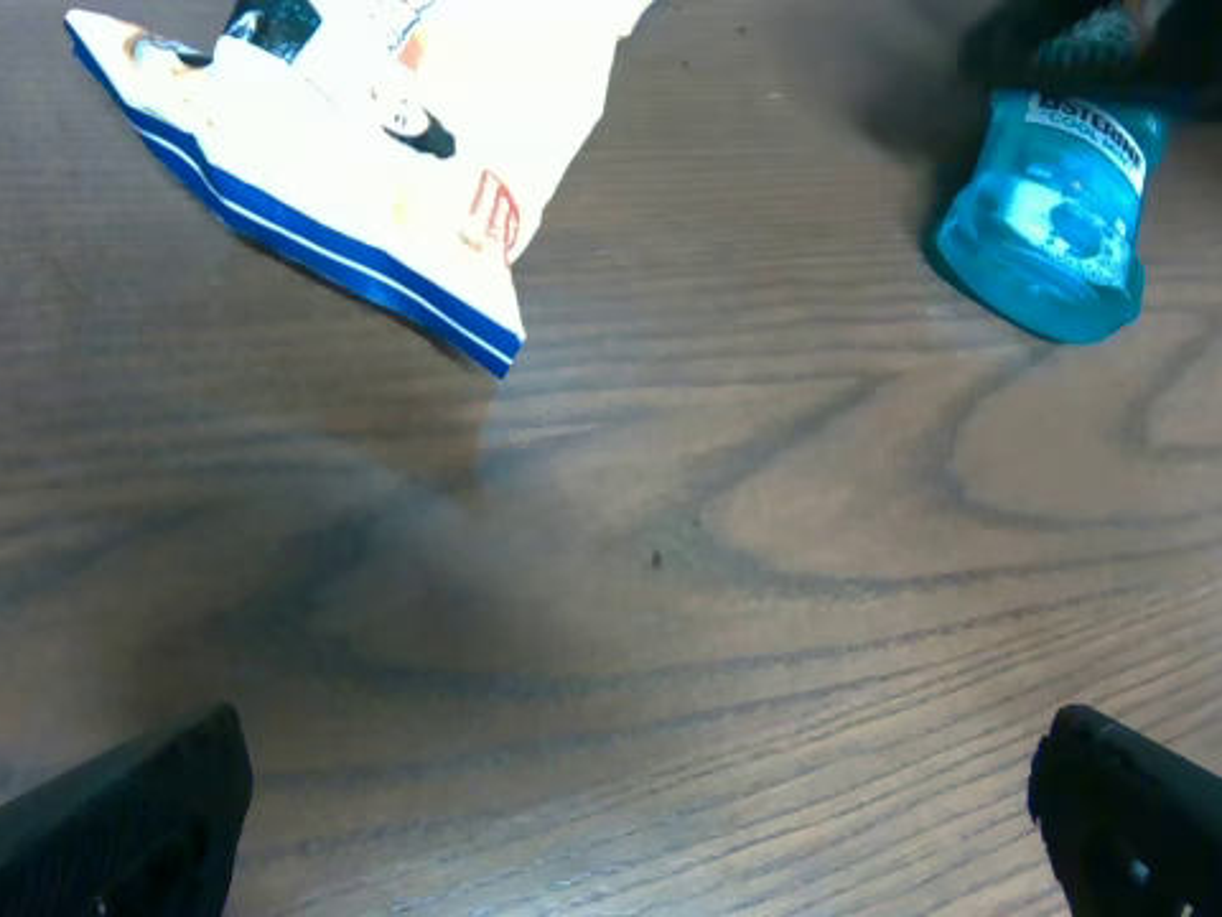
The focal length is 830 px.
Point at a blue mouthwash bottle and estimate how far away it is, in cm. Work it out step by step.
Position in the image: (1042, 225)
Edge pixels: (954, 202), (1135, 230)
Span in the image = √((1135 - 954)² + (230 - 202)²) = 183 px
Real span ≈ 6.2 cm
Distance = focal length × real span / span in the image = 830 × 6.2 / 183 = 28.1 cm
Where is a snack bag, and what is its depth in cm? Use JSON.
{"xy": [372, 126], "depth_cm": 18.8}
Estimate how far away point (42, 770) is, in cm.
17.7
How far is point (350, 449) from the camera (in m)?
0.224
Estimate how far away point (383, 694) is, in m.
0.204
